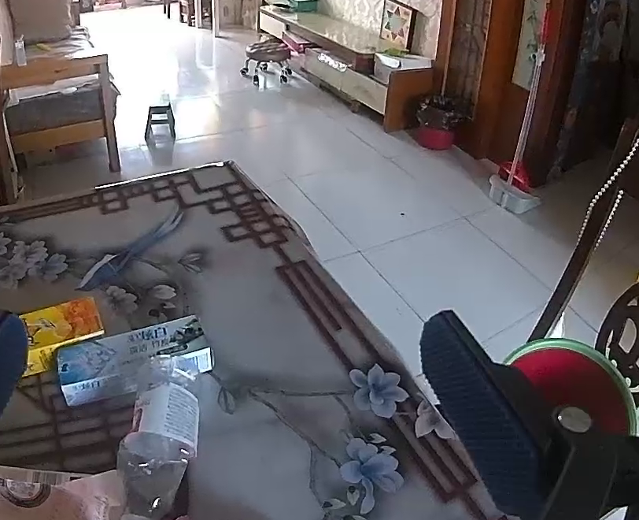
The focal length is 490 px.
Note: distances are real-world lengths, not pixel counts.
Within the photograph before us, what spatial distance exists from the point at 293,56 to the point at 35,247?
3.225m

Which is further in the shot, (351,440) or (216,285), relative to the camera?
(216,285)

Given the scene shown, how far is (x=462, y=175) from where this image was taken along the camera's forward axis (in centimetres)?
246.4

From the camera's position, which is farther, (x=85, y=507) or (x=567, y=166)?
(x=567, y=166)

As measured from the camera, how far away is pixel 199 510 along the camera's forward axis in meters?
0.362

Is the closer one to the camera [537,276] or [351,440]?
[351,440]

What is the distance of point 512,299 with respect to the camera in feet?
5.755

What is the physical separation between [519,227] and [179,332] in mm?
1995

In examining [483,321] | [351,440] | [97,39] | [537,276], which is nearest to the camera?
[351,440]

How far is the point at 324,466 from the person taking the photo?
1.348 ft

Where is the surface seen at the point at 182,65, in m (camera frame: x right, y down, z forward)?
(-1.072, -1.547, 3.511)

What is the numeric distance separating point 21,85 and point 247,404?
199.2cm

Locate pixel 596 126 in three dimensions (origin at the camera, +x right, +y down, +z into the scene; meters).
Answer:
(1.782, -0.732, 2.594)

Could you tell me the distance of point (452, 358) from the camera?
0.336 ft

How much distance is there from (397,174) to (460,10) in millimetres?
1025

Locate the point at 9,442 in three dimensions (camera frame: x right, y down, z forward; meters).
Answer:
(-0.278, 0.187, 0.365)

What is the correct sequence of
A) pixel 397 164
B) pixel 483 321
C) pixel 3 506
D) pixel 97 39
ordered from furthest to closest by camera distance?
pixel 97 39, pixel 397 164, pixel 483 321, pixel 3 506

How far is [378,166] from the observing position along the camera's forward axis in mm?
2459

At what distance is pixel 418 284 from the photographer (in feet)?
5.836

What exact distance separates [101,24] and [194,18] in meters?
1.045

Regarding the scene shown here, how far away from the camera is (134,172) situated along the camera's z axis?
7.197ft

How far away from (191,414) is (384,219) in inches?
69.36

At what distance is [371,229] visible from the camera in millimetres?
2016
